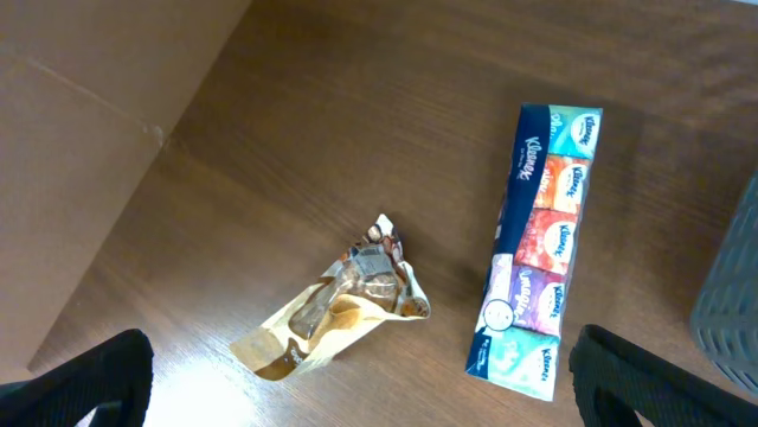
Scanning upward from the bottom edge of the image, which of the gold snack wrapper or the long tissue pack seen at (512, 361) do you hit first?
The long tissue pack
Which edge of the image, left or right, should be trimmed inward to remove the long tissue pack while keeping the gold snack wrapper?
Right
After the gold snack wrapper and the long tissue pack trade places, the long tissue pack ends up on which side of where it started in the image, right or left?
Left
